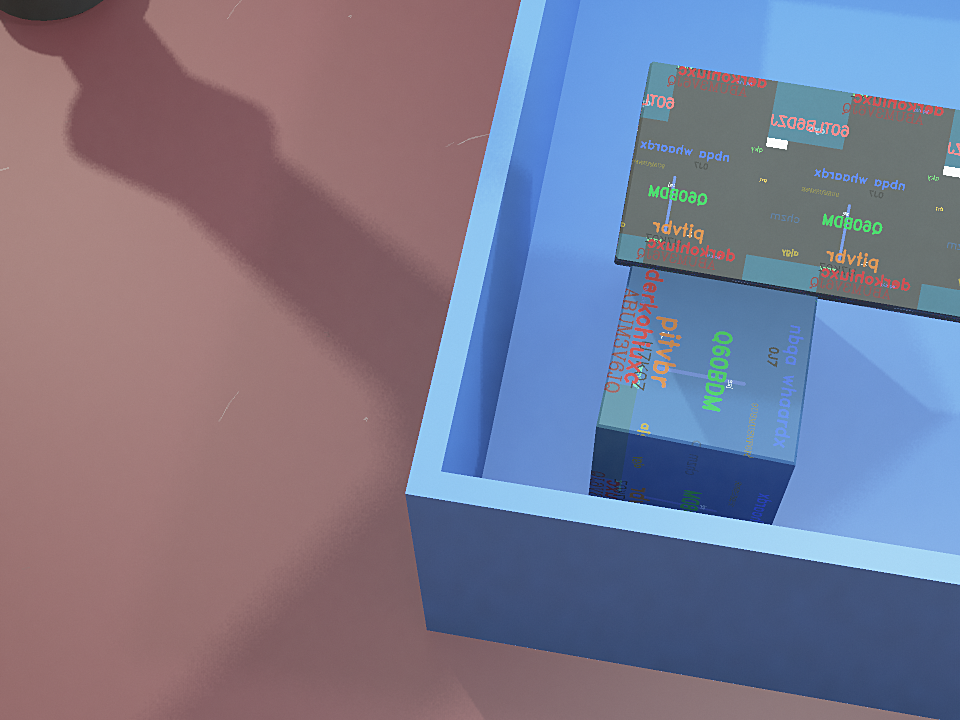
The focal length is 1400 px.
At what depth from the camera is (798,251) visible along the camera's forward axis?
0.426 m

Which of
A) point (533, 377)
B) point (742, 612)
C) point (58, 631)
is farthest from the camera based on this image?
point (533, 377)

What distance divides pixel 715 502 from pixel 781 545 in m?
0.091

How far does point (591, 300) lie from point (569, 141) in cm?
8.5

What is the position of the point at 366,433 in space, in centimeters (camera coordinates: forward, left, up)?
(56.0, 4.5, -2.9)

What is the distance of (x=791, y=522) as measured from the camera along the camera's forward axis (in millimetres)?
533

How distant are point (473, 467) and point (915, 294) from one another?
169 mm

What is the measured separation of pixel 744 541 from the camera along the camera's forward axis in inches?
15.93

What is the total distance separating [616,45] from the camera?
657 millimetres

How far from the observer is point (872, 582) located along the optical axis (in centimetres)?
40.7

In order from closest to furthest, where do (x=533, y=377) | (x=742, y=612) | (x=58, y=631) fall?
(x=742, y=612) → (x=58, y=631) → (x=533, y=377)

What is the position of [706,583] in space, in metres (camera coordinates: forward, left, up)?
(0.430, -0.070, -0.069)

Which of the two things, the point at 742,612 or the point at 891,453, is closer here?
the point at 742,612

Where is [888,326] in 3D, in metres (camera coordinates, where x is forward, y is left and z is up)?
(0.576, -0.168, 0.014)

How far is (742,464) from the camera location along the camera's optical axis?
0.466 metres

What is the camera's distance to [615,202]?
611 mm

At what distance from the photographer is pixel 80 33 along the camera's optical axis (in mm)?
672

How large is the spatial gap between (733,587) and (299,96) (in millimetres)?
334

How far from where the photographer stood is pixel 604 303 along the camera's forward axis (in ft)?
1.919

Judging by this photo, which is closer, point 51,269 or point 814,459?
point 814,459

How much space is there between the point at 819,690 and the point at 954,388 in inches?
5.63

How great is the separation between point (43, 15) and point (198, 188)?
5.07 inches

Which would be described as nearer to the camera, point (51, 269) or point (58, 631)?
point (58, 631)
